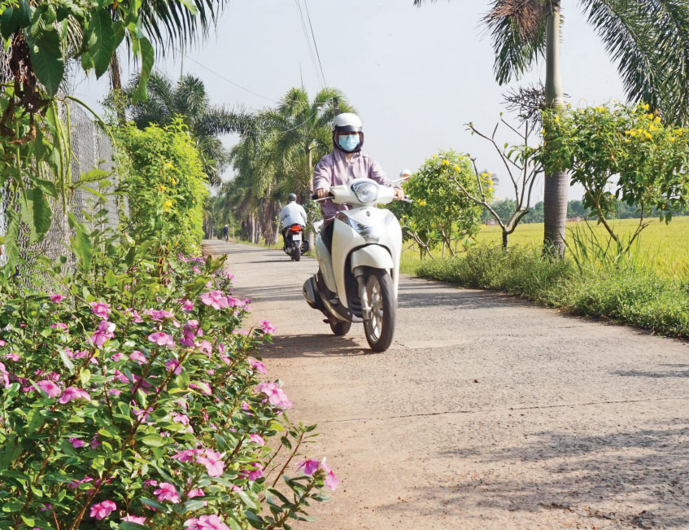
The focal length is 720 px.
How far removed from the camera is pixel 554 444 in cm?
330

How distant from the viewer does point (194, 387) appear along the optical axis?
2576 millimetres

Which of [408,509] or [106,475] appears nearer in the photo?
[106,475]

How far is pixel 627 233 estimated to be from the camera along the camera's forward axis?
11164 mm

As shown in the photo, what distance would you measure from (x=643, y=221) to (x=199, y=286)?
8.42 meters

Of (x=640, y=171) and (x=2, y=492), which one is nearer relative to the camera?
(x=2, y=492)

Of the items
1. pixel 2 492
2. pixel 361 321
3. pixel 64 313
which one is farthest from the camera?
pixel 361 321

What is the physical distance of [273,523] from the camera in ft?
6.55

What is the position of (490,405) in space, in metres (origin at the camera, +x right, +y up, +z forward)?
(0.82, -0.79, 4.04)

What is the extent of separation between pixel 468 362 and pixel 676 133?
5370 millimetres

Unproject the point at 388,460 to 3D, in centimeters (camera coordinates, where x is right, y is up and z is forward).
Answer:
(20, -87, 323)

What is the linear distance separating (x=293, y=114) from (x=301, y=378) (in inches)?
1511

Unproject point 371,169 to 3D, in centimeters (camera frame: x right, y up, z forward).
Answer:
(25, 87, 661)

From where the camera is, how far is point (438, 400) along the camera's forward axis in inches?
167

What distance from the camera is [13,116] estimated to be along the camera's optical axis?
1.50 metres

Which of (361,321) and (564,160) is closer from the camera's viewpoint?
(361,321)

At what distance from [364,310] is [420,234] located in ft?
39.2

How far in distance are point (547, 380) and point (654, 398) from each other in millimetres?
697

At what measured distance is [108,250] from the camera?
4.04 m

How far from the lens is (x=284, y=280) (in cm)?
1334

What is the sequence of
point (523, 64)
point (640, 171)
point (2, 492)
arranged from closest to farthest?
1. point (2, 492)
2. point (640, 171)
3. point (523, 64)

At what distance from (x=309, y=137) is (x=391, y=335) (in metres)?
37.1

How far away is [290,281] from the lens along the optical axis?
42.9ft
